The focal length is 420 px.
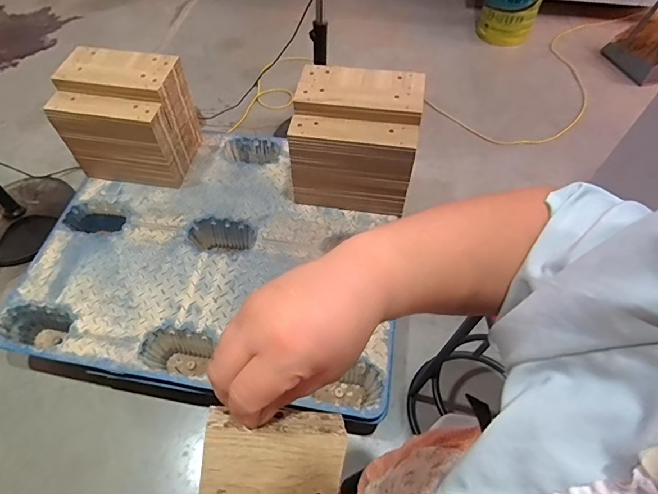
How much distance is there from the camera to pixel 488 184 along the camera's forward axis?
1827mm

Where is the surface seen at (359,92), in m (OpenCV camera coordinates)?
(0.088, -0.452, 1.231)

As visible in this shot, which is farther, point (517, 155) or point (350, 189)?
point (517, 155)

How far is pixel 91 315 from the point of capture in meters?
1.21

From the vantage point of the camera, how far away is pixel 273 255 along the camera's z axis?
133.3 cm

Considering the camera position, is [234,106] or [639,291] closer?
[639,291]

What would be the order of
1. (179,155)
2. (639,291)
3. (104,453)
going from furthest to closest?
(179,155) > (104,453) > (639,291)

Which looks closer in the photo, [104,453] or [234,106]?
[104,453]

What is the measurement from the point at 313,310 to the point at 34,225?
5.705 feet

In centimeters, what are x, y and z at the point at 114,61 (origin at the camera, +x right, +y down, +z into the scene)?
(-68.1, -58.7, 128.6)

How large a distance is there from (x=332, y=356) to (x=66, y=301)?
128.5 cm

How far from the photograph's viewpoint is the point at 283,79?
1.95m

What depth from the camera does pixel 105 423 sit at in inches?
47.65

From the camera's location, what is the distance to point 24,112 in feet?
6.47

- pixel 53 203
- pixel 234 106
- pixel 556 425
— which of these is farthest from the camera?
pixel 234 106

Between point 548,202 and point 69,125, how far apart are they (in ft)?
4.67

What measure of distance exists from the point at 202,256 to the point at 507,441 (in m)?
1.23

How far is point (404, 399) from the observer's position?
128.5 centimetres

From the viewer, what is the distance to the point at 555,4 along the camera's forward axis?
2.37 metres

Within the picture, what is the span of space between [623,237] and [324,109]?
3.619 ft

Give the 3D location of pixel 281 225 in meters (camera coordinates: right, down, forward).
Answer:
(-0.163, -0.073, 1.418)

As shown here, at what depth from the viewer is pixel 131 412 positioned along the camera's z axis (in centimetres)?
122.8

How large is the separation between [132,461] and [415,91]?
1347 mm
